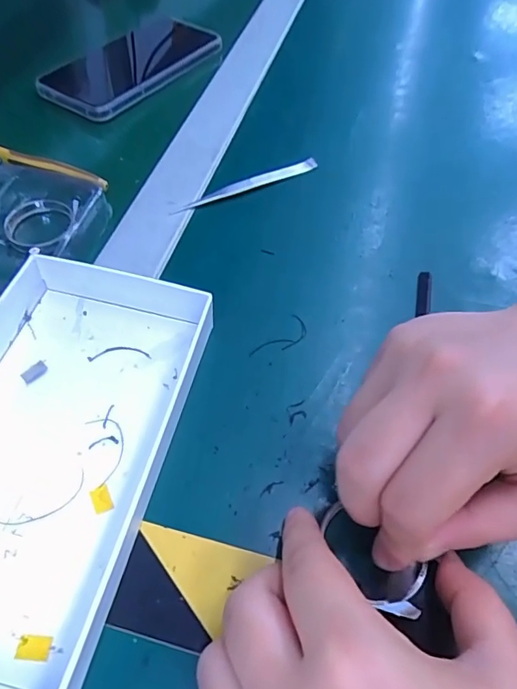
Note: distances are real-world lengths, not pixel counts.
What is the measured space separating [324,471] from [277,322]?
0.283ft

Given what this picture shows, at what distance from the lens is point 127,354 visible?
0.249 meters

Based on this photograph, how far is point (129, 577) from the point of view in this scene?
0.193 metres

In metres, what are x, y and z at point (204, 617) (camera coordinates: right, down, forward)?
(-0.021, 0.104, 0.186)

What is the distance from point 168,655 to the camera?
0.179 meters

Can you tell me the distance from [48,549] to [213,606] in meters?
0.070

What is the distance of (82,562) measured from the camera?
193 mm

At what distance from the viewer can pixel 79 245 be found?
31.0 centimetres

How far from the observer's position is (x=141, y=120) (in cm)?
42.6

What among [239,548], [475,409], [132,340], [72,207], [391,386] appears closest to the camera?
[475,409]

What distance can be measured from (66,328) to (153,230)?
8.9 cm

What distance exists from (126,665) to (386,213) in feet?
0.920

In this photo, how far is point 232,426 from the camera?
23.2cm

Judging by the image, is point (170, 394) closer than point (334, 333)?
Yes

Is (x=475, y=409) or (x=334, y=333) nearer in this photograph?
(x=475, y=409)

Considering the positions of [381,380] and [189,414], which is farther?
[189,414]

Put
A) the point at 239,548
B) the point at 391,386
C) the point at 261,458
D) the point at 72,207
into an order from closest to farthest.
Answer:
1. the point at 391,386
2. the point at 239,548
3. the point at 261,458
4. the point at 72,207

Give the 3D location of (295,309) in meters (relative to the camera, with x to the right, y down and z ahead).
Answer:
(0.021, -0.019, 0.273)

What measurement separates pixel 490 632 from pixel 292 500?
0.282ft

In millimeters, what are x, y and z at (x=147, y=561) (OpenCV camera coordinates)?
(-45, 87, 197)

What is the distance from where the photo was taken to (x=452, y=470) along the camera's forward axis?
15.0 cm

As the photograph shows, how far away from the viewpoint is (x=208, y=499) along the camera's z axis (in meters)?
0.212

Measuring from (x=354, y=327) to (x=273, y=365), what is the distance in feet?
0.166
